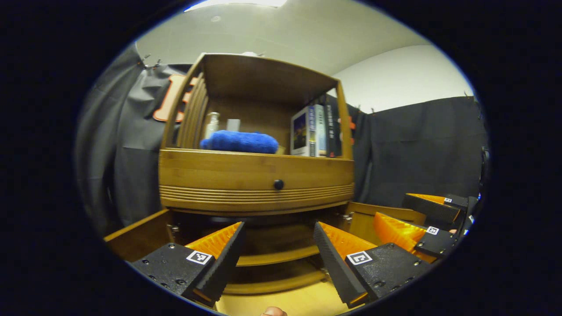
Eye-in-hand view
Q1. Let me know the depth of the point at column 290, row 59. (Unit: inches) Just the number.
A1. 59.8

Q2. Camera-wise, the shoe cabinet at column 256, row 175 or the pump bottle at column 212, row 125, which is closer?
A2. shoe cabinet

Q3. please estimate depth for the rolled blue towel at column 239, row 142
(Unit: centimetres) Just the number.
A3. 30.9

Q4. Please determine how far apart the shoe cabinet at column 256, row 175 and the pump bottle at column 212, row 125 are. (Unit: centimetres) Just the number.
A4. 34.5

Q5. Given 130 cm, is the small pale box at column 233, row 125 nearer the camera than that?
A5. Yes

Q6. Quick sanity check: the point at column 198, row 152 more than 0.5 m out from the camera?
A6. No

